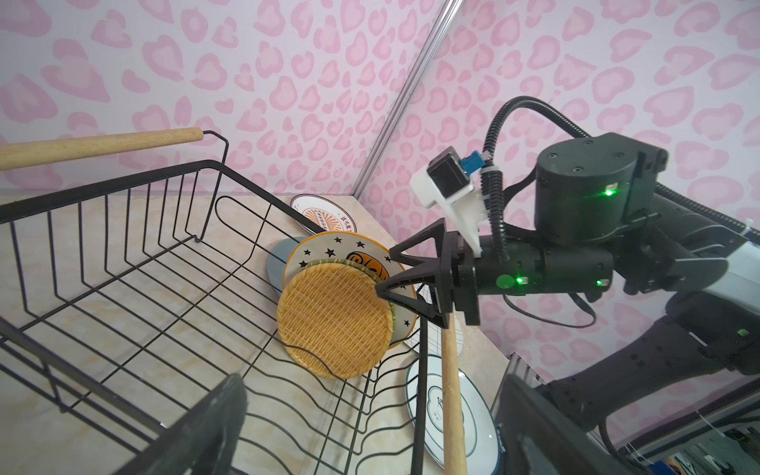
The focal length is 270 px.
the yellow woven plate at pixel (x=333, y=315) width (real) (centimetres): 17.7
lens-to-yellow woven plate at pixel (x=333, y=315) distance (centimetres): 41.5
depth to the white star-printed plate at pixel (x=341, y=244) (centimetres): 39.3
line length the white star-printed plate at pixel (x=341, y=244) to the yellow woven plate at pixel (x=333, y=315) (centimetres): 10.7
